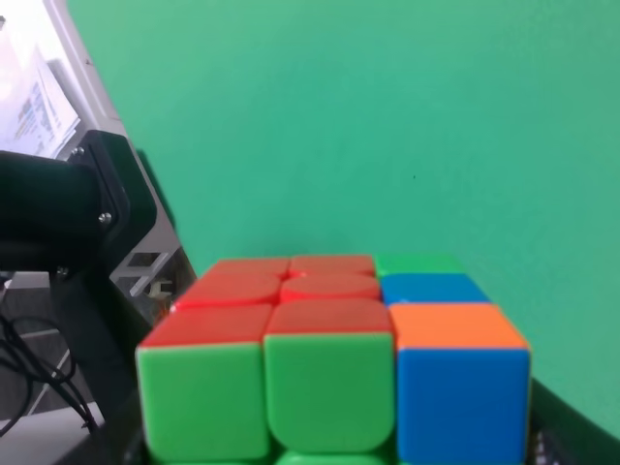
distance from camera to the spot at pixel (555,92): 30.8 centimetres
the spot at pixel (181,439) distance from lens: 8.5 centimetres
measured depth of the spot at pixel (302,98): 39.7 centimetres
